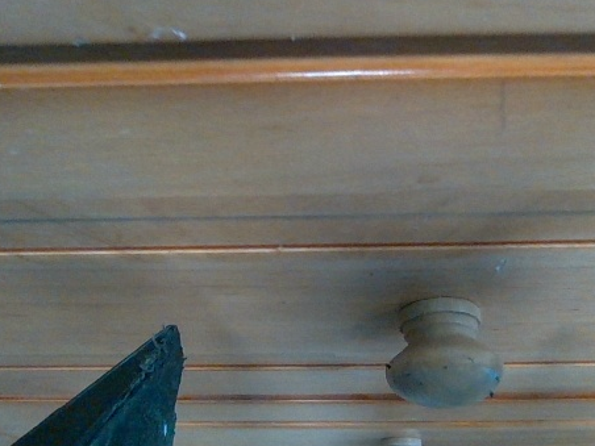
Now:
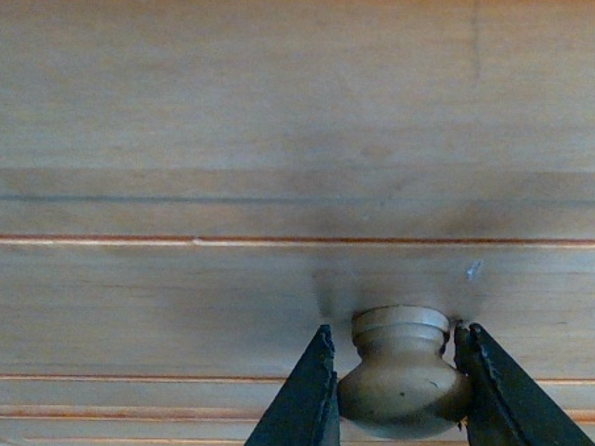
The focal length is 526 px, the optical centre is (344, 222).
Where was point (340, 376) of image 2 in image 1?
[391, 357]
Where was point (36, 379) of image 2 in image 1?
hidden
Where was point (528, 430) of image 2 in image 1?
on the gripper
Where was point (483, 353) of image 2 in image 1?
on the gripper
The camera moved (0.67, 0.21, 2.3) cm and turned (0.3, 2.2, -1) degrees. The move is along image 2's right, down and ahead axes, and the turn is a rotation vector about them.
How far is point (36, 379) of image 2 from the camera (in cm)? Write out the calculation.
In image 1: hidden, so can't triangulate
Depth by eye ≈ 12.7 cm
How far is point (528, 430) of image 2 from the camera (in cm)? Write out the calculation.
In image 1: it moves with the camera, so can't triangulate
Depth by eye ≈ 6.9 cm
